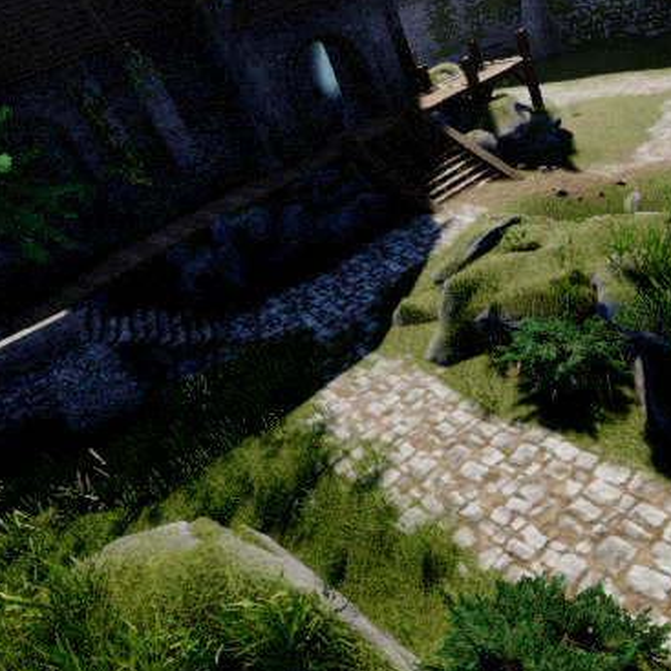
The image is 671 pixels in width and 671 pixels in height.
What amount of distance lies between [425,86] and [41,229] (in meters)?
15.7

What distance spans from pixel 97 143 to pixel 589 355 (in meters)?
19.7

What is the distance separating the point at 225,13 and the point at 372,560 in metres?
18.6

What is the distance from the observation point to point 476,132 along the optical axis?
1987cm

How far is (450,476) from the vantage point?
8.22m

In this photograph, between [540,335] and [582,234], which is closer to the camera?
[540,335]

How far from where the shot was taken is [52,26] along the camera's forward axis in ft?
67.1

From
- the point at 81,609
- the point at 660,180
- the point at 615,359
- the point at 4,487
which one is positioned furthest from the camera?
the point at 660,180

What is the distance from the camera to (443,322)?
11258mm

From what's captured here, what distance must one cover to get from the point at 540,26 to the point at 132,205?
34730 mm

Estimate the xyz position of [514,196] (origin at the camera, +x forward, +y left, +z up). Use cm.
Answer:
(1714, -554, 427)

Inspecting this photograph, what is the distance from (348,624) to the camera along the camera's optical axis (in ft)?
15.6

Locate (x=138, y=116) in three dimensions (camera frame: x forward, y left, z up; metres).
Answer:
(22.14, 7.13, 8.17)

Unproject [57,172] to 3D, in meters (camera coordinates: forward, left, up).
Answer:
(21.89, 9.76, 5.90)

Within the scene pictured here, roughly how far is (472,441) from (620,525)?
262 cm

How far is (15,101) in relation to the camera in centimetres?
2044

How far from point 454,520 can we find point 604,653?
276 centimetres

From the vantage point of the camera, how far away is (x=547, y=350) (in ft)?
27.4

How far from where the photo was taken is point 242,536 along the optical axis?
650cm

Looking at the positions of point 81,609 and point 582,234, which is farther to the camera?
point 582,234

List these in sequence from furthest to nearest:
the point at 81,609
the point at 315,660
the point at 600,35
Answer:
the point at 600,35
the point at 81,609
the point at 315,660

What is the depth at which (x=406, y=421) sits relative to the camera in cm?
980

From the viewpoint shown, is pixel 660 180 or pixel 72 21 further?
pixel 72 21
